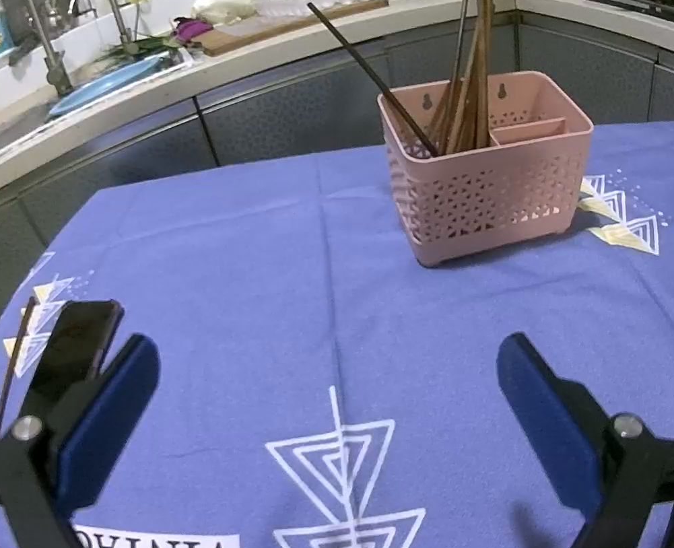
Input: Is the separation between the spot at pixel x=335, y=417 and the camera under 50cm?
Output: Yes
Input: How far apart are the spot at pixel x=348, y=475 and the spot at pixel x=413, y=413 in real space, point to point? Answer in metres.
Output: 0.058m
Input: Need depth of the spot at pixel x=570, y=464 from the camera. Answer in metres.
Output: 0.069m
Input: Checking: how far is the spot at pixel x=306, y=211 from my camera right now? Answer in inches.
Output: 16.8in
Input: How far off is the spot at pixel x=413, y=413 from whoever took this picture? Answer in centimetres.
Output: 25.6cm
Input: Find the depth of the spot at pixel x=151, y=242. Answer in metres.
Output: 0.439m
